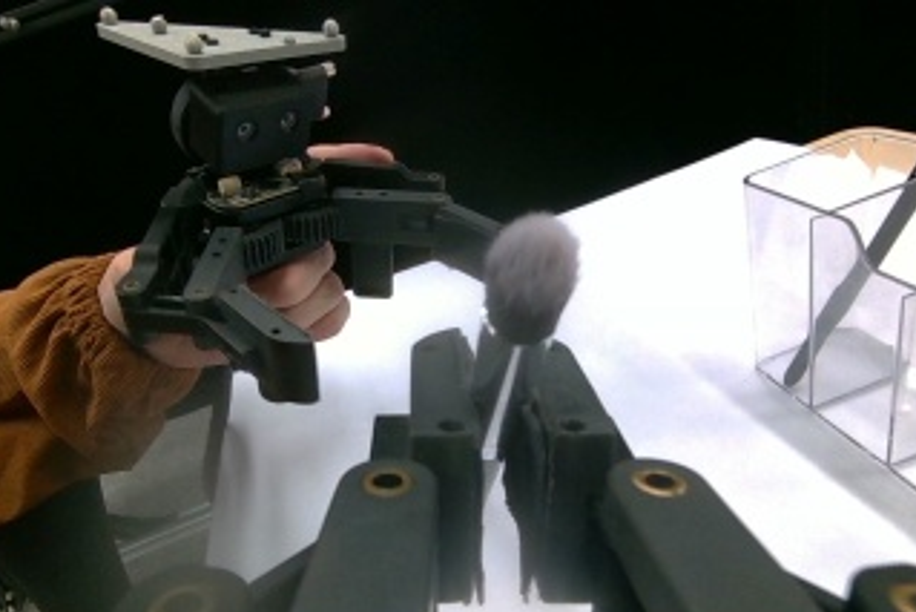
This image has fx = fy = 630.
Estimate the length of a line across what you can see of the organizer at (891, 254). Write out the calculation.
Physical size ~ 13.6 cm
Opposite edges: (891, 130), (891, 469)
Size in pixels = 469 - 130 = 339 px
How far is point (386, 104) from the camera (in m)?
0.827
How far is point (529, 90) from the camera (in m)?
0.843
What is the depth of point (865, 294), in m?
0.216
